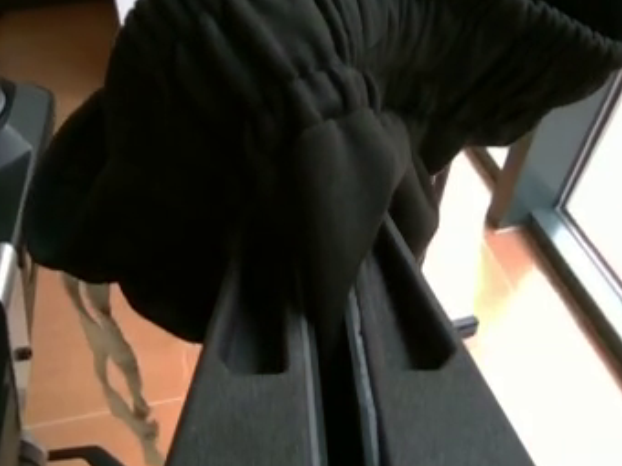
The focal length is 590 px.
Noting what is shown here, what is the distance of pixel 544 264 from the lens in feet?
4.903

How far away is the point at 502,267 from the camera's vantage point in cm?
148.6

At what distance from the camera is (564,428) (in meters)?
1.221

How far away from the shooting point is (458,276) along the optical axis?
1469 millimetres

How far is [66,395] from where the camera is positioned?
1.254 metres

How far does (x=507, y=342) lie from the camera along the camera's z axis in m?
1.348

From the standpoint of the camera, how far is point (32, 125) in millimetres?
507

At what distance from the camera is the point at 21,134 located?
19.45 inches

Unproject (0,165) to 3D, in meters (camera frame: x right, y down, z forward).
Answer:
(-0.263, -0.057, 0.475)

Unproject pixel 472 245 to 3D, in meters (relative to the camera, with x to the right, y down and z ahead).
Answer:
(0.404, 0.031, 1.529)

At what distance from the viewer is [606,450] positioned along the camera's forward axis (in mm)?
1192

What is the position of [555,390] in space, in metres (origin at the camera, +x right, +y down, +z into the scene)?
(0.504, 0.327, 1.274)

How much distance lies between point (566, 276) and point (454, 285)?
269 mm
